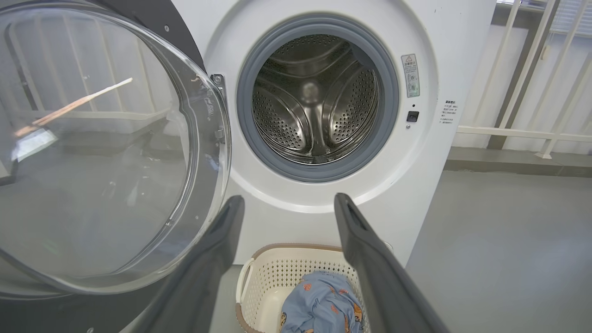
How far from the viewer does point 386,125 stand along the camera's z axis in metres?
0.48

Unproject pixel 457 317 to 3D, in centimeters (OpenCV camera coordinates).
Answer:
(39.6, 37.7, 54.0)

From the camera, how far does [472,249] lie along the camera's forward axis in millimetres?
750

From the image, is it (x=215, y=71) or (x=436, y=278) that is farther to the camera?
(x=436, y=278)

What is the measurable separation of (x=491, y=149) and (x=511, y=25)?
725 mm

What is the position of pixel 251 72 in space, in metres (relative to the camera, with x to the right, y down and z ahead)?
(-0.082, -0.170, 0.427)

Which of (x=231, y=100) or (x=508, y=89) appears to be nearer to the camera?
(x=231, y=100)

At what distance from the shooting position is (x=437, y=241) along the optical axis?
2.571ft

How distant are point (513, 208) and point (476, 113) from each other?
584 millimetres

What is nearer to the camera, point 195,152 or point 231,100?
point 195,152

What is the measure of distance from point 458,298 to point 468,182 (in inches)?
31.70

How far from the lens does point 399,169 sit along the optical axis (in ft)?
1.69

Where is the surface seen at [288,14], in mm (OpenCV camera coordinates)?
(-12, -257, 387)

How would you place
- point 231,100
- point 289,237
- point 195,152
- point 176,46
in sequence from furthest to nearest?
point 289,237
point 231,100
point 195,152
point 176,46

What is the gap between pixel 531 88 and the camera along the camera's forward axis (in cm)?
119.6

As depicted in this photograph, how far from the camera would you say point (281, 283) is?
598 millimetres

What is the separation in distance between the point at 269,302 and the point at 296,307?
0.361ft

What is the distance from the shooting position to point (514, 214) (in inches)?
36.56

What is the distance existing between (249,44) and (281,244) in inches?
17.69

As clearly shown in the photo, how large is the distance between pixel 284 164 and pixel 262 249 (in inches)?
8.34

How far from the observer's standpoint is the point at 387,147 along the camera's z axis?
50.2 cm

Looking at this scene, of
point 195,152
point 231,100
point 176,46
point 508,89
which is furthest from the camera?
point 508,89

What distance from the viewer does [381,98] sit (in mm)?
465
